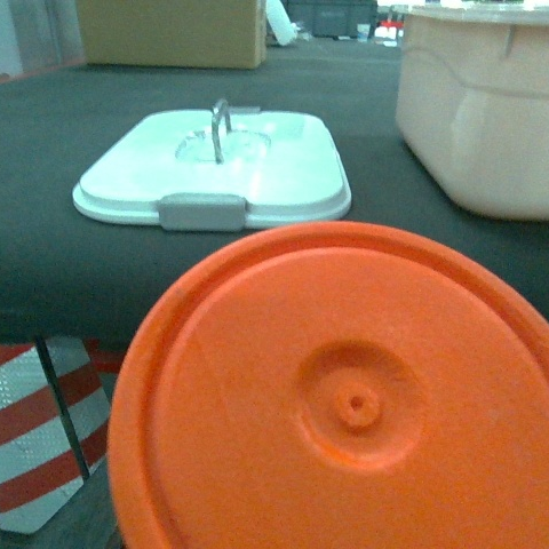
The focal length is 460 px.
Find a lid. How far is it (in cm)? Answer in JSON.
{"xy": [305, 180], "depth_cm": 40.8}
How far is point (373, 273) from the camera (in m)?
0.073
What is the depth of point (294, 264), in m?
0.073
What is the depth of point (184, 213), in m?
0.356
